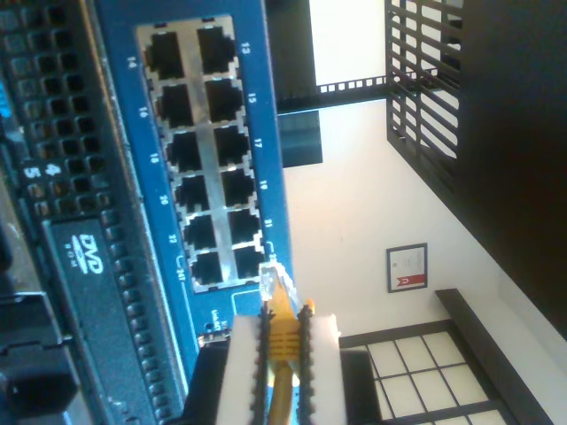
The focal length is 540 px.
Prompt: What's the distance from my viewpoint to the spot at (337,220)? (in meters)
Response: Looks like 3.798 meters.

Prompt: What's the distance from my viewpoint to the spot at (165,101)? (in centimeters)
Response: Estimated at 15.5 centimeters.

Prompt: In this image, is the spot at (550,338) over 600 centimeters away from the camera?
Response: nope

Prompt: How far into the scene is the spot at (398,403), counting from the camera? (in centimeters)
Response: Somewhere near 364.7 centimeters.

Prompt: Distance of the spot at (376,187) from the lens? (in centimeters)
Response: 373.5 centimeters from the camera.

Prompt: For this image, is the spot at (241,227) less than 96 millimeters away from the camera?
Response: nope

